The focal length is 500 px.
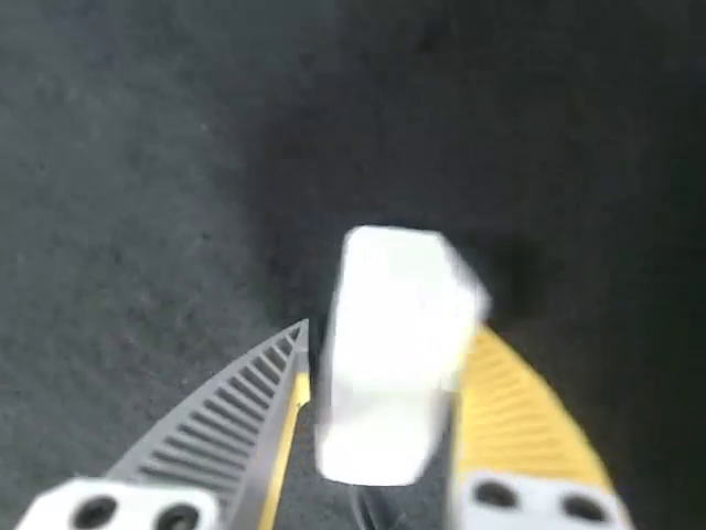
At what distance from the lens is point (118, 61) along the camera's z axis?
0.11 metres

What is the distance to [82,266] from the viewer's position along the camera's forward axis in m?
0.12

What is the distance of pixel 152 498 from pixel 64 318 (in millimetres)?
73

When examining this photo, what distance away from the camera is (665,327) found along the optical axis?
11.7 cm

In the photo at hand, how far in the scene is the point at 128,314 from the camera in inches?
4.96

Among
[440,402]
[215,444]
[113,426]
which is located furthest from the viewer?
[113,426]

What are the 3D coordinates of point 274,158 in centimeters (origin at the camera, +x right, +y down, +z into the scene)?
(-1.5, -2.2, 11.1)

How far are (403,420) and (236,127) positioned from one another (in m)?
0.07

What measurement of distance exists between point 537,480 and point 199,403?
0.06 meters

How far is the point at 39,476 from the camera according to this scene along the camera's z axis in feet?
0.47

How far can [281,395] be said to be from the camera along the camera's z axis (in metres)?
0.10

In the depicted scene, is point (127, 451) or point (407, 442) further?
point (127, 451)

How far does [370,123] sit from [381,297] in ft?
0.12

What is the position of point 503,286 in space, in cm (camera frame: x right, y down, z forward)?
(3.8, 0.6, 11.7)

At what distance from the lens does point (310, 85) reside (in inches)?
4.18

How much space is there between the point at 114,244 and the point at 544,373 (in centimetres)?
10.9

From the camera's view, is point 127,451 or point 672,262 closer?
point 672,262

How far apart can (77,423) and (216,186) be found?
0.08 m

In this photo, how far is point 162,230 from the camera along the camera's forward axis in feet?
0.39

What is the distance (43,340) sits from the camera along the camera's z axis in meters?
0.13

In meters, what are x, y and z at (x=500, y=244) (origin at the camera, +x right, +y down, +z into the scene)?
(0.036, -0.003, 0.114)

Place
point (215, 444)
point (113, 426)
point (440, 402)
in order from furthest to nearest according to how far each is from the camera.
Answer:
point (113, 426) → point (440, 402) → point (215, 444)
